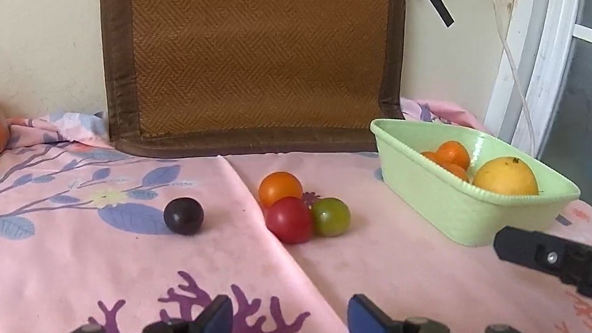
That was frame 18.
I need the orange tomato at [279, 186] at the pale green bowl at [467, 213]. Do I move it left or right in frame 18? right
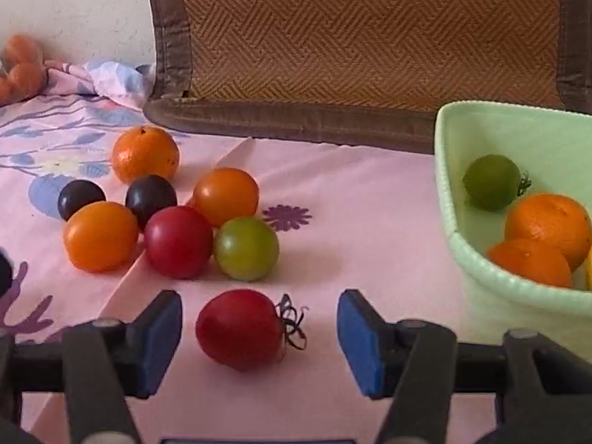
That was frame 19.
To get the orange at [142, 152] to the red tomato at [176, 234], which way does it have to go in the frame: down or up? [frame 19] down
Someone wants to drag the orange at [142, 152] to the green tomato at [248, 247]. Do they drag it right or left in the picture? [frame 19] right
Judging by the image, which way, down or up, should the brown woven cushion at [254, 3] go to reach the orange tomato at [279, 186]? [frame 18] down
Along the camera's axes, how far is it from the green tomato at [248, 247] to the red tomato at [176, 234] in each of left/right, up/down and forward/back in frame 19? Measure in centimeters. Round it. left by 3; up by 0; forward by 0
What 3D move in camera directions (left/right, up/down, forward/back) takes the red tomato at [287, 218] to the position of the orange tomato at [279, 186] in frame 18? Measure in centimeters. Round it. left by 1; up by 2; forward by 3
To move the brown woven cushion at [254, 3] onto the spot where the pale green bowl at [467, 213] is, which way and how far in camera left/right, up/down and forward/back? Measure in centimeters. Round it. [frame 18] right by 17; down by 24; back by 13
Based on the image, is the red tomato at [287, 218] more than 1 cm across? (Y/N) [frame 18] Y.
